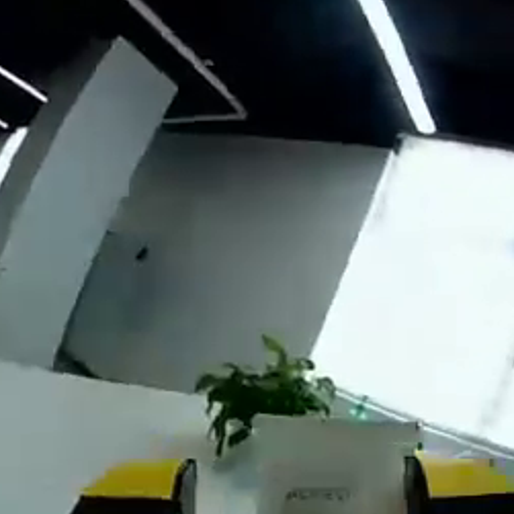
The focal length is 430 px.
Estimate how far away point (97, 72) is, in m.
2.69
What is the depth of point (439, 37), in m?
2.16
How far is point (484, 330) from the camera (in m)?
2.39
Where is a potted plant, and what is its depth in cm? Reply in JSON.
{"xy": [240, 394], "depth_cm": 109.6}
